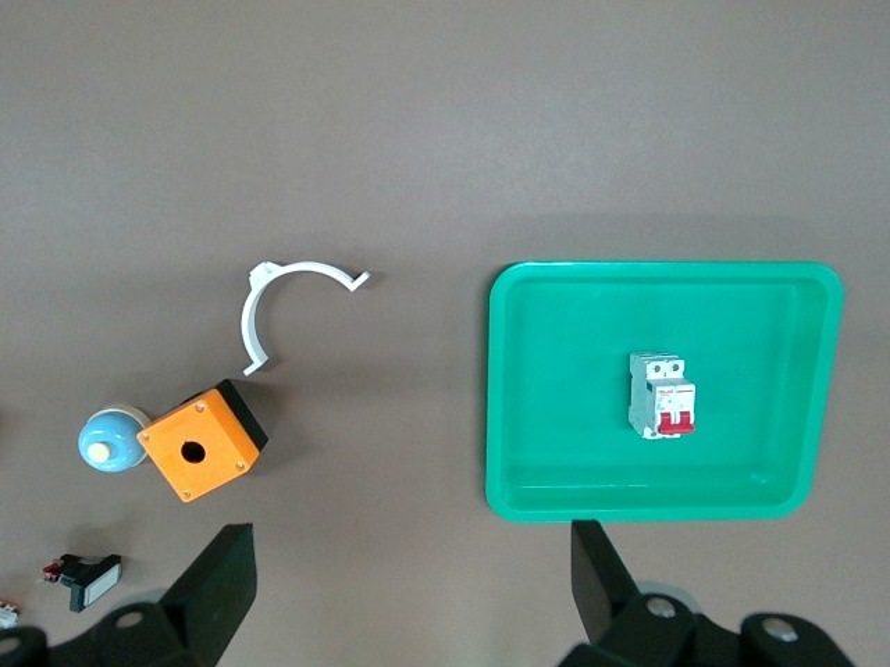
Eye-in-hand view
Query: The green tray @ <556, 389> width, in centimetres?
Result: 32.9 centimetres
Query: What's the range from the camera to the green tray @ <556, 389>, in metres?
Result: 0.539 metres
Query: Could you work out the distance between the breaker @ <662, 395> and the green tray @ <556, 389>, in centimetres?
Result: 10.4 centimetres
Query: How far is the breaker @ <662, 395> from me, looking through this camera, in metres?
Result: 0.473 metres
